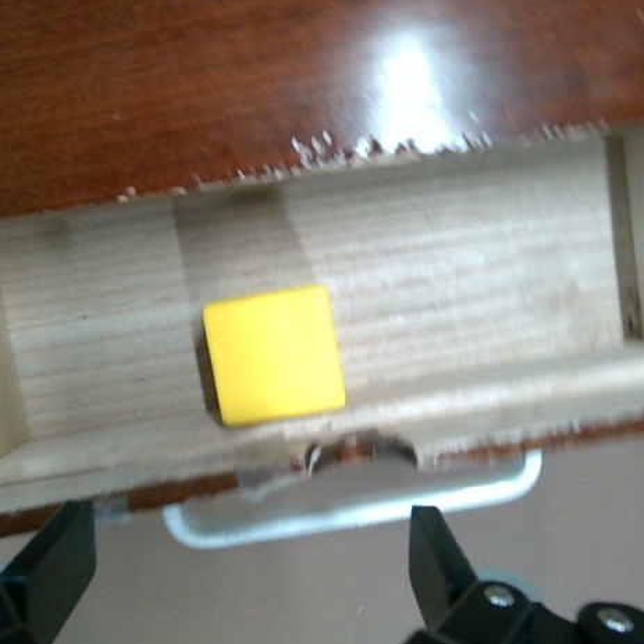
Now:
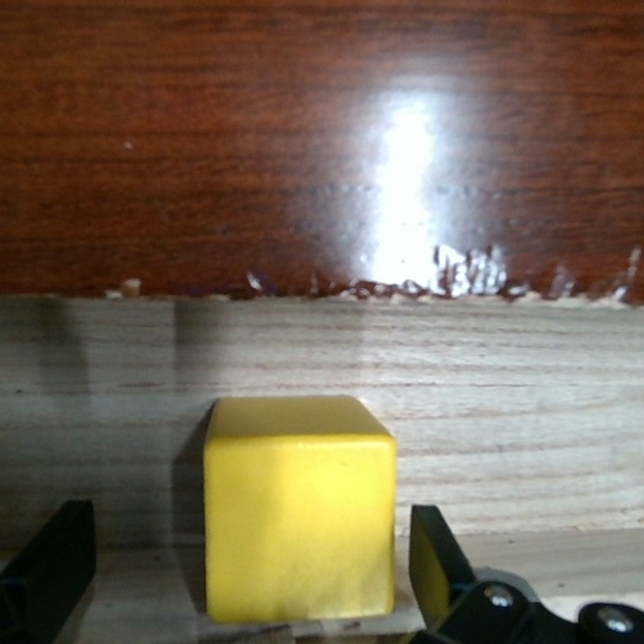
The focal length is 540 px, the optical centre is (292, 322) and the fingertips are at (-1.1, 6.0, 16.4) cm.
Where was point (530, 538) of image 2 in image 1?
[467, 372]
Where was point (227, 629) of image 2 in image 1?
[241, 438]
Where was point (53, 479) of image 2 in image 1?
[117, 374]
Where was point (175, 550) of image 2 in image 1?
[207, 411]
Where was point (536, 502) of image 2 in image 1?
[469, 346]
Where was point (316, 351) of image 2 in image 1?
[283, 255]
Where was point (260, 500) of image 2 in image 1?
[243, 339]
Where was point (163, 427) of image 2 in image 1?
[185, 327]
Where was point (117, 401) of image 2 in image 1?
[151, 313]
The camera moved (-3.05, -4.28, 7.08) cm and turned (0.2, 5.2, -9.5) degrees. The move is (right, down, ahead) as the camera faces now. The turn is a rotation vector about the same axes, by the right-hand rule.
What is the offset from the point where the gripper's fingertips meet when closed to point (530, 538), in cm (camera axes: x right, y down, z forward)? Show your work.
In image 1: (467, 372)
Lens distortion: small
Without the rotation = (467, 372) rotated by (-0.2, -5.2, 9.5) degrees = (404, 396)
Disparity in y = 396 - 538 = -142 px
Pixels from centre = 396 - 322 = 74 px
Depth = (focal length * move down - pixels from centre * move ahead) / disparity = (540 * (-4.28) - 74 * 7.08) / (-142) = (-2311.2 - 523.92) / (-142) = -2835.12 / (-142) = 20.0 cm
Right of the camera: about 8.9 cm
Down from the camera: about 8.1 cm
From the fingertips = (right, down, depth) - fingertips = (8.9, 8.1, 20.0) - (-1.1, 6.0, 16.4) = (10.0, 2.1, 3.6) cm
Between the fingers? no
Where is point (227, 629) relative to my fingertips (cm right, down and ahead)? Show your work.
In image 1: (241, 438)
Lens distortion: small
Without the rotation = (241, 438) rotated by (-0.2, -5.2, 9.5) degrees = (172, 427)
Disparity in y = 427 - 629 = -202 px
Pixels from centre = 427 - 322 = 105 px
Depth = (focal length * move down - pixels from centre * move ahead) / disparity = (540 * (-4.28) - 105 * 7.08) / (-202) = (-2311.2 - 743.4) / (-202) = -3054.6 / (-202) = 15.1 cm
Right of the camera = (x - centre x) * depth / focal length = (227 - 292) * 15.1 / 540 = -1.8 cm
Down from the camera = (y - centre y) * depth / focal length = (629 - 322) * 15.1 / 540 = 8.6 cm
From the fingertips = (right, down, depth) - fingertips = (-1.8, 8.6, 15.1) - (-1.1, 6.0, 16.4) = (-0.7, 2.6, -1.3) cm
Between the fingers? no
